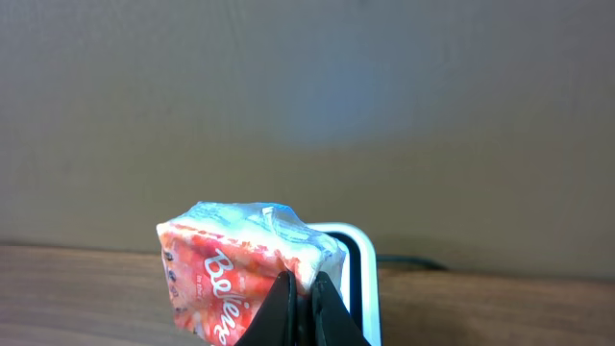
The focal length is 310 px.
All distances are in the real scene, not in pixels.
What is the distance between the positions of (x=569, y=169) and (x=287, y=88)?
0.575 ft

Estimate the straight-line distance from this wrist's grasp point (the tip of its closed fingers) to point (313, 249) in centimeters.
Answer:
1.2

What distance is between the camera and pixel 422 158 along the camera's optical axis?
0.20m

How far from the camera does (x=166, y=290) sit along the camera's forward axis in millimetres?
305

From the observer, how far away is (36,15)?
22.3 cm

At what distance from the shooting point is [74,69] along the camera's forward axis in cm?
24.1

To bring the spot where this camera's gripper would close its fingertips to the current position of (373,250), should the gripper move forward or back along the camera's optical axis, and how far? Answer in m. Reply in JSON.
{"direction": "forward", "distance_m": 0.081}

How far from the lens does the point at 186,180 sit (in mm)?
277

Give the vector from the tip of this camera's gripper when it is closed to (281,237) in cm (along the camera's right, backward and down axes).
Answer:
(-0.7, -0.7, -1.3)

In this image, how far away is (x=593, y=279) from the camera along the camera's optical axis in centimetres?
21.8

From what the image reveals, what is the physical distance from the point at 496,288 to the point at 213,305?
8.46 inches

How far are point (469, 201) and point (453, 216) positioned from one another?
0.67 inches

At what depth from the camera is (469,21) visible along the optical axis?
0.15m

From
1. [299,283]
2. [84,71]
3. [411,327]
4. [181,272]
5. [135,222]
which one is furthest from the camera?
[135,222]

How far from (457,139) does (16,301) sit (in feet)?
1.54

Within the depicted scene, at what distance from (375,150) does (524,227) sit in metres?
0.12

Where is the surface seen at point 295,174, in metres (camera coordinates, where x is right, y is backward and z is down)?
(-0.007, -0.239, 0.002)

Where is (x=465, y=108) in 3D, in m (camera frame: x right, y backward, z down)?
(0.092, -0.178, -0.037)

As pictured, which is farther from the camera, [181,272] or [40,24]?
[40,24]

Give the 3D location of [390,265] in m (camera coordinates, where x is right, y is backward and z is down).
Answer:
(0.073, -0.265, 0.079)

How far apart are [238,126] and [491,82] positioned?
0.16 metres

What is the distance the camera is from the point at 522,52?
155 mm

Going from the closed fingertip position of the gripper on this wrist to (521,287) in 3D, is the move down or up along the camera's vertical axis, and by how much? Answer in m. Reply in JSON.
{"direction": "down", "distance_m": 0.049}

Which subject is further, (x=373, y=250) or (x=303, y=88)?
(x=303, y=88)

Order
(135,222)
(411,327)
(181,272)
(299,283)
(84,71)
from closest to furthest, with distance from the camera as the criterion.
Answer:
1. (299,283)
2. (181,272)
3. (411,327)
4. (84,71)
5. (135,222)

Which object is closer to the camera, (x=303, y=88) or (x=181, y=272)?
(x=181, y=272)

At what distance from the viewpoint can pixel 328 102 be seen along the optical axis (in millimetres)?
199
